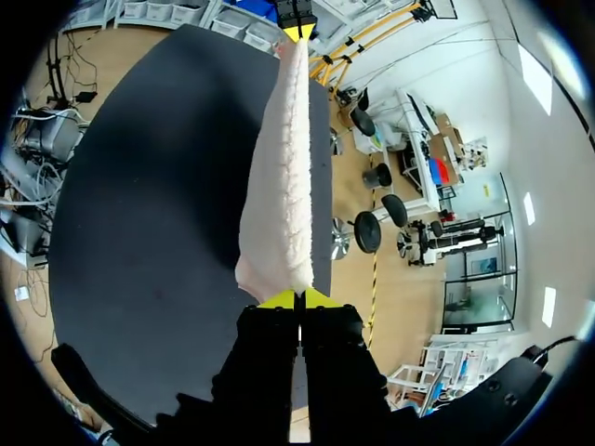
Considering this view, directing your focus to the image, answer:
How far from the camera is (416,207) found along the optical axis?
1527 mm

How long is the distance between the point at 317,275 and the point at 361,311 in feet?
4.833

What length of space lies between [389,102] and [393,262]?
79.21 inches

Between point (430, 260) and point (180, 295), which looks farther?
point (430, 260)

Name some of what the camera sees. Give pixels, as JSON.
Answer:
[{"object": "towel", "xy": [278, 195]}]

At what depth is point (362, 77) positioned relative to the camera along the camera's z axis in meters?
1.797

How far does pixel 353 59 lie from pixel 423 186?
158.2 centimetres

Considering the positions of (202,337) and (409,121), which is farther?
(409,121)

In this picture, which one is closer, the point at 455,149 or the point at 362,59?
the point at 362,59

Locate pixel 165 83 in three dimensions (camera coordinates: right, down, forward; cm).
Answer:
(-35.4, -35.7, 31.5)

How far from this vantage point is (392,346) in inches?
75.43

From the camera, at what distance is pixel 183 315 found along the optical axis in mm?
286

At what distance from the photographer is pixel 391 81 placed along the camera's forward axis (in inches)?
68.60

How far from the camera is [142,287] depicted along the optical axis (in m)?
0.251

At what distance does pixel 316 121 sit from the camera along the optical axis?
0.603m

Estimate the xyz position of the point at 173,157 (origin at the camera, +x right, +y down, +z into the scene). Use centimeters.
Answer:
(-26.6, -13.2, 32.6)

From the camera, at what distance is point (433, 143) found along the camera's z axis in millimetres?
2114

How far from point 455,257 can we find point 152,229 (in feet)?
16.329
